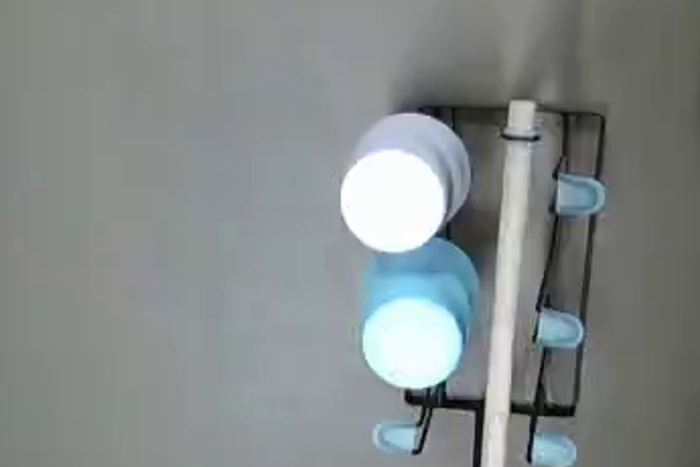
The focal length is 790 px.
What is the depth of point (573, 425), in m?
0.61
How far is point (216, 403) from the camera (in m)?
0.63
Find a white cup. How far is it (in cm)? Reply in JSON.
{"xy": [408, 185], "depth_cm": 41.4}
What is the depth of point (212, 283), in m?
0.60
